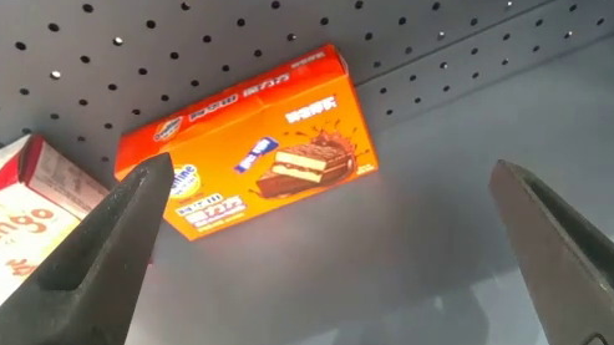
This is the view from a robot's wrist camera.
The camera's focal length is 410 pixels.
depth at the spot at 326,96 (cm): 27.2
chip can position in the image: chip can not found
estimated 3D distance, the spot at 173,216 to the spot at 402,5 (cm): 22.9
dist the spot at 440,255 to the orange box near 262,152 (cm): 14.3
